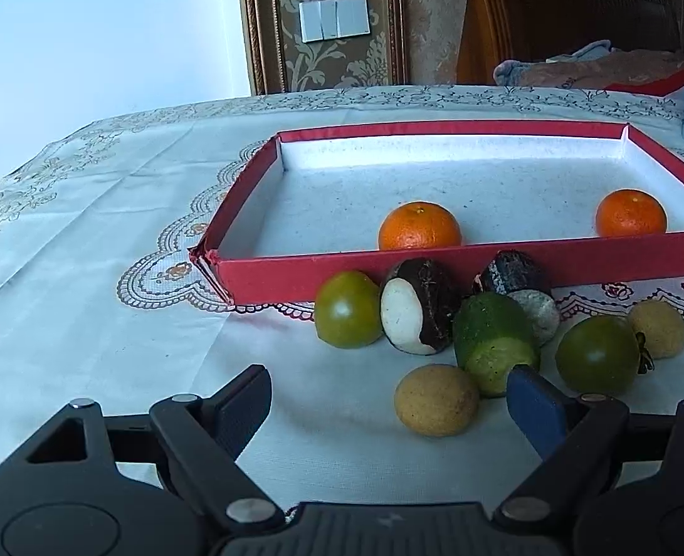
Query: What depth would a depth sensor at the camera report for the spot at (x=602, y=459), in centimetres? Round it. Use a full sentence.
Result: From the lens, the spot at (x=602, y=459) is about 7 centimeters away.
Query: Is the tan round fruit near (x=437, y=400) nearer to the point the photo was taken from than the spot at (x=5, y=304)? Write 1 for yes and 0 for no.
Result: 1
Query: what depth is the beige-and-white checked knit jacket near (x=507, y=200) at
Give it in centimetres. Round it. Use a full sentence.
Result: There isn't a beige-and-white checked knit jacket in this view.
